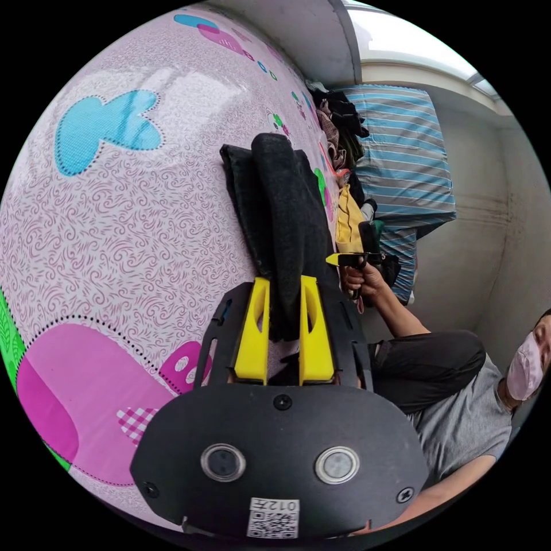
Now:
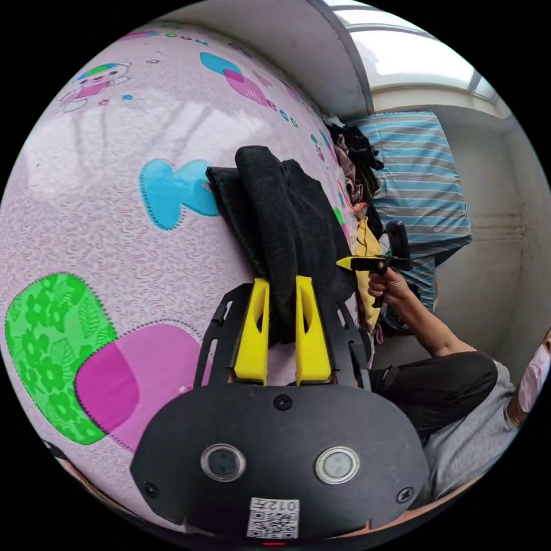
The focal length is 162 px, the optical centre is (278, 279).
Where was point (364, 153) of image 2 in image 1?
[349, 118]
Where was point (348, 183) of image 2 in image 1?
[330, 148]
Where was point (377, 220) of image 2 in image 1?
[359, 188]
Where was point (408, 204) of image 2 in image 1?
[392, 175]
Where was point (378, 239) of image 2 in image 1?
[360, 207]
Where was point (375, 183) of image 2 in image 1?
[359, 150]
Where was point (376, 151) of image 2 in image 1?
[362, 119]
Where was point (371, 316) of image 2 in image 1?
hidden
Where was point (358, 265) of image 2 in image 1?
moved
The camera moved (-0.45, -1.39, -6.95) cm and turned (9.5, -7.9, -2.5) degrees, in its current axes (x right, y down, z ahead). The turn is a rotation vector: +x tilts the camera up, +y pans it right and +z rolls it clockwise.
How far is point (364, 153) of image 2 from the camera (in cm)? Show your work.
Match in image 1: (349, 118)
Lens distortion: too large to triangulate
Estimated depth ≈ 74.9 cm
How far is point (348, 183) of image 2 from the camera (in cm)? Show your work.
Match in image 1: (330, 148)
Lens distortion: too large to triangulate
Estimated depth ≈ 83.8 cm
